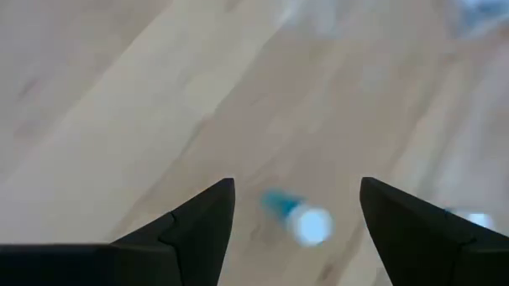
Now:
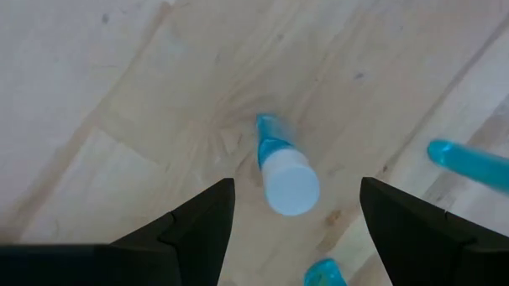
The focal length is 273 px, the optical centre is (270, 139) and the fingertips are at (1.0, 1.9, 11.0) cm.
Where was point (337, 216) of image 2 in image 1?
[330, 269]
